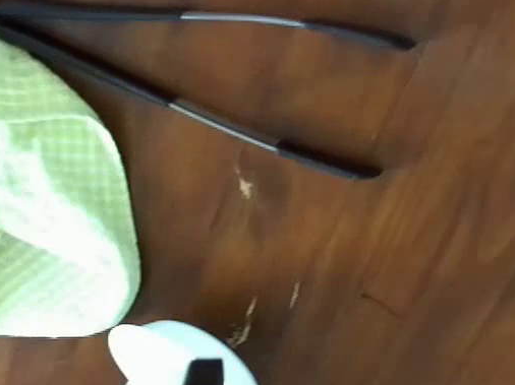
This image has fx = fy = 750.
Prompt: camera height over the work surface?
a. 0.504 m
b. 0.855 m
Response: a. 0.504 m

